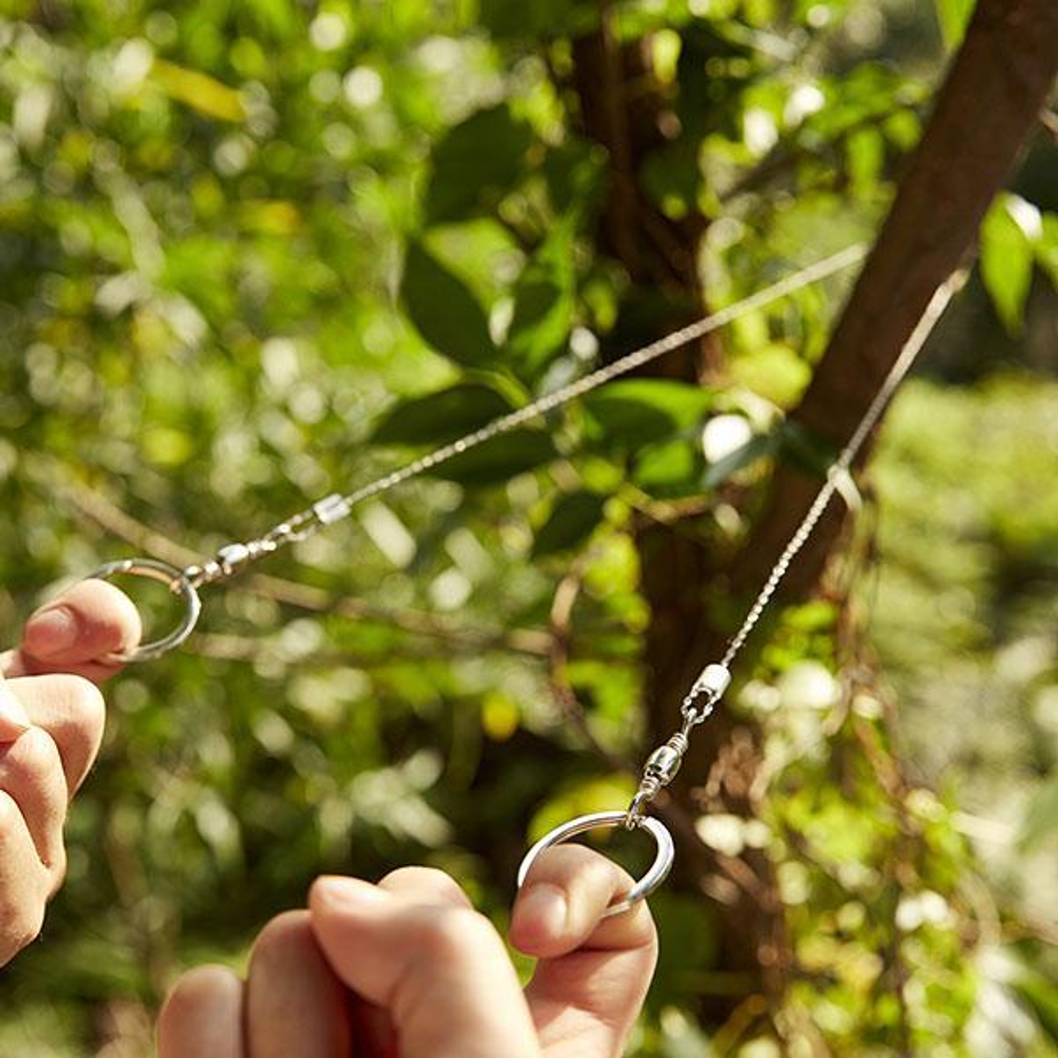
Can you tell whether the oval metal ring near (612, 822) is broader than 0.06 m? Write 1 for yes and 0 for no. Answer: 0
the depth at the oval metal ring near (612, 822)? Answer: 449 mm.
